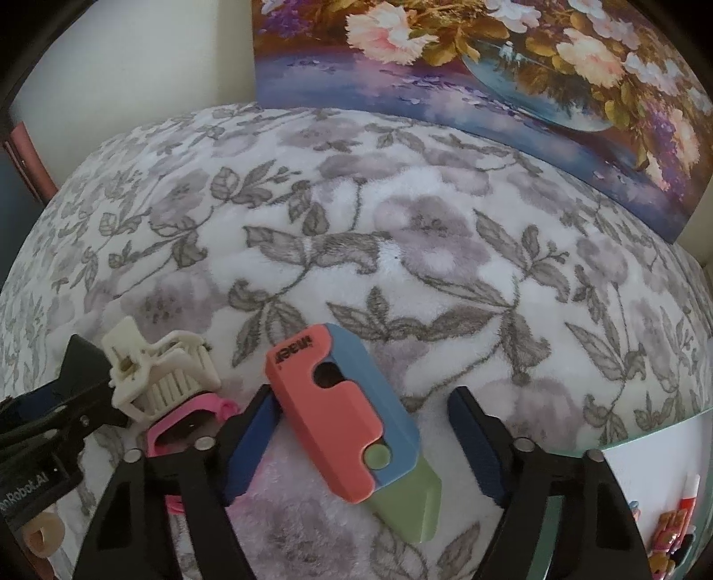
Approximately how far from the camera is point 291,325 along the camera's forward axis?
0.132m

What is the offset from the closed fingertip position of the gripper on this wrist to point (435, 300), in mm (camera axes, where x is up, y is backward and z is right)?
(44, -10, 37)

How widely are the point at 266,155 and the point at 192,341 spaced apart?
168mm

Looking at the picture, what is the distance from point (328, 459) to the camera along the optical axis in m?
0.090

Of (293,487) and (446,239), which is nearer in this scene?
(293,487)

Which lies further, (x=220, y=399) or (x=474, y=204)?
(x=474, y=204)

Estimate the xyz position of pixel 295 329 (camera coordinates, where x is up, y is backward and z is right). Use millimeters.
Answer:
(-8, -132, -32)

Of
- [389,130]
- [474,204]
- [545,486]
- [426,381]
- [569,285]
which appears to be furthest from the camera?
[389,130]

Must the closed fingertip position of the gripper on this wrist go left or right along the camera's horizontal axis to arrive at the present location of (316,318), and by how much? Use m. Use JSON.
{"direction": "left", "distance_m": 0.023}

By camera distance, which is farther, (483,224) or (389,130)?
(389,130)

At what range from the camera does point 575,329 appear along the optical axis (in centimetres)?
13.2

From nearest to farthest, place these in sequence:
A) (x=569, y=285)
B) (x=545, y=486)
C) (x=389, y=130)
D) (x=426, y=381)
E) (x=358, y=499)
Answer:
(x=545, y=486)
(x=358, y=499)
(x=426, y=381)
(x=569, y=285)
(x=389, y=130)

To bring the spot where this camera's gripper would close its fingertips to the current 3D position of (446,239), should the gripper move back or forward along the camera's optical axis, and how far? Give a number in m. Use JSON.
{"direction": "forward", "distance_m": 0.026}

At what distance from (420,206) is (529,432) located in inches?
5.86

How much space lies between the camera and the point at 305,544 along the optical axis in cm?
8.9

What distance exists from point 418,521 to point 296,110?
35.9 cm

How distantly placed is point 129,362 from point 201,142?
0.262 meters

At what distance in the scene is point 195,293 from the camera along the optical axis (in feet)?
0.458

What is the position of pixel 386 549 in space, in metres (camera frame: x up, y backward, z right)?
(-0.105, -0.089, 0.011)

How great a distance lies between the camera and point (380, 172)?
0.183 meters

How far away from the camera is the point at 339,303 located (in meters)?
0.138

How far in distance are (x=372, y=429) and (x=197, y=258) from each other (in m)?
0.145

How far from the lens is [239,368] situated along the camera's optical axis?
0.404 ft

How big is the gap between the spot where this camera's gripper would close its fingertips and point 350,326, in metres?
0.032

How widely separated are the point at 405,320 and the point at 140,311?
0.164 metres

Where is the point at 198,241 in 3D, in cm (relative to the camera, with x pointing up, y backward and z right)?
(4.9, -15.7, -11.0)

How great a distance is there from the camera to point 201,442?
0.229 ft
